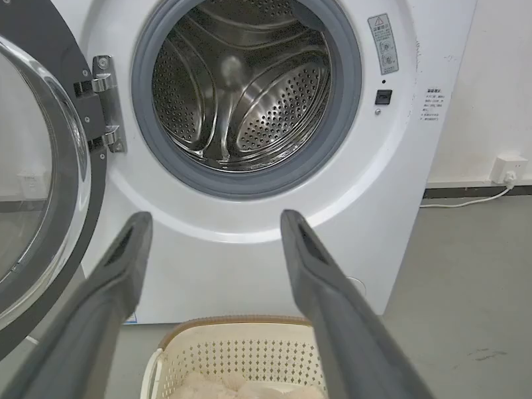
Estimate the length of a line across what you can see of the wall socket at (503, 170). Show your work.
Physical size ≈ 10.8 cm
Edge pixels: (492, 170), (525, 170)
Apparent size = 525 − 492 = 33 px
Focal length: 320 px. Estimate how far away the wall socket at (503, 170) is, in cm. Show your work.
Depth = focal length × physical size ÷ apparent size = 320 × 10.8 ÷ 33 = 104.7 cm
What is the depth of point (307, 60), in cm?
77.5
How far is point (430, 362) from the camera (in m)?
0.620
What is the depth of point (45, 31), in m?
0.343
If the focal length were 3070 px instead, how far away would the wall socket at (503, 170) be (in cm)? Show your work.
Depth = focal length × physical size ÷ apparent size = 3070 × 10.8 ÷ 33 = 1004.7 cm
